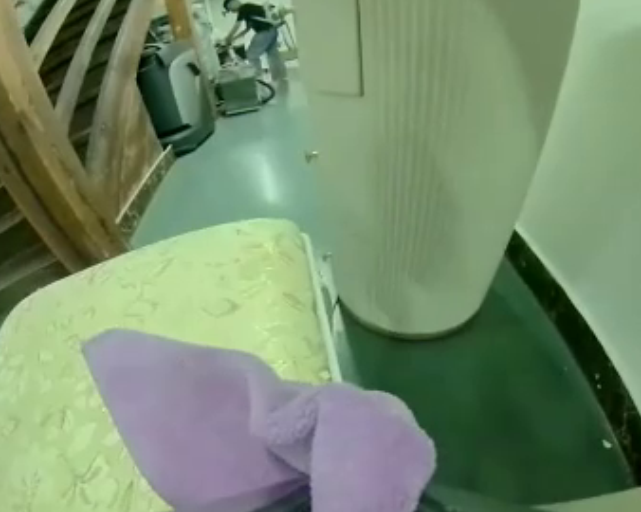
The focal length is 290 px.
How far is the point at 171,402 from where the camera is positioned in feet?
0.39

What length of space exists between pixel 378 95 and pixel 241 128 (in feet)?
6.95

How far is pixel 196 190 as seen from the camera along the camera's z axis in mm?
1430

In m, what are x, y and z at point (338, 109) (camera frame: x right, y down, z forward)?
(0.020, -0.193, 0.376)

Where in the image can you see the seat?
[93, 372]

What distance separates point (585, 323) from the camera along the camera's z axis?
47.6cm

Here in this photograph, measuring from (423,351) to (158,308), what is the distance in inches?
21.58

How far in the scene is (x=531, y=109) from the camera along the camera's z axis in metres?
0.30

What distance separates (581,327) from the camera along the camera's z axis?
48.5 cm

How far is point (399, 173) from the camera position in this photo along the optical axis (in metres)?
0.38

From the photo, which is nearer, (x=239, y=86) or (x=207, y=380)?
(x=207, y=380)

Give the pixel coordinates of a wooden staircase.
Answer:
[36,105]

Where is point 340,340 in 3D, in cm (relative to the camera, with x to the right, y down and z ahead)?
(4.3, 19.0, 62.8)

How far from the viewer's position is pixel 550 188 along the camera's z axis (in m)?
0.59

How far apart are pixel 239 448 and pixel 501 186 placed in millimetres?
441

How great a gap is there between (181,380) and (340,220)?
416 mm

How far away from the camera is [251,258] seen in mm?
202

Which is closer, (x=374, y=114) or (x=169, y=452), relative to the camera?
(x=169, y=452)

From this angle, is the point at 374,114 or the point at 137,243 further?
the point at 137,243

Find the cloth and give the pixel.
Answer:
[321, 469]
